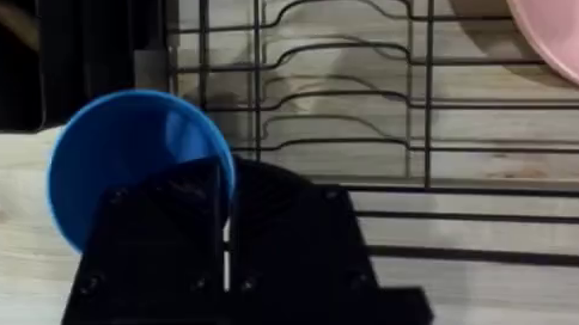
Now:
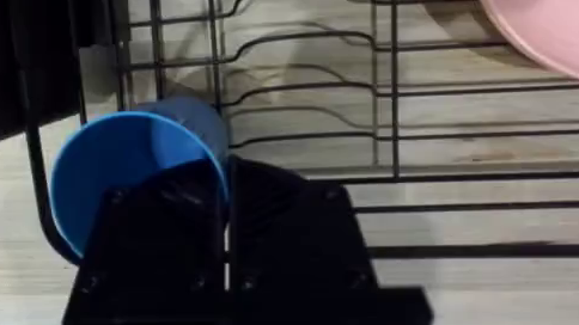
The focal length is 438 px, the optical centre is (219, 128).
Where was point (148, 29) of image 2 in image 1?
[196, 36]
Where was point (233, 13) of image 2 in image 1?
[276, 24]
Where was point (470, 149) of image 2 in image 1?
[504, 165]
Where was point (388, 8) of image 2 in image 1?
[424, 25]
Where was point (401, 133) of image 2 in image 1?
[434, 144]
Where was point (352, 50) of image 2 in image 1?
[388, 64]
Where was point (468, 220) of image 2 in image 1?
[499, 235]
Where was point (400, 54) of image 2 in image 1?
[435, 68]
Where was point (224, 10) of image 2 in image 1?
[267, 20]
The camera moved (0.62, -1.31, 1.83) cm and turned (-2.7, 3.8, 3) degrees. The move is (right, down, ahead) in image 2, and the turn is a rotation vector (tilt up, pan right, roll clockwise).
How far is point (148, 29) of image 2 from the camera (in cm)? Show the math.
Same point in image 1: (196, 36)
Lens distortion: small
With the camera's turn undone = (196, 36) rotated by (2.7, -3.8, -3) degrees = (161, 16)
Shift in x = 161 - 148 = 13 px
Pixels from centre = 161 - 219 = -58 px
Depth = (focal length * move right - pixels from centre * move ahead) / shift = (438 * 0.62 - (-58) * 1.83) / 13 = (271.56 - (-106.14)) / 13 = 377.7 / 13 = 29.1 cm
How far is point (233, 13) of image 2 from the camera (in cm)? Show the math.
Same point in image 1: (276, 24)
Lens distortion: small
With the camera's turn undone = (276, 24) rotated by (2.7, -3.8, -3) degrees = (241, 1)
Shift in y = 1 - 13 = -12 px
Pixels from centre = 1 - 128 = -127 px
Depth = (focal length * move down - pixels from centre * move ahead) / shift = (438 * (-1.31) - (-127) * 1.83) / (-12) = (-573.78 - (-232.41)) / (-12) = -341.37 / (-12) = 28.4 cm
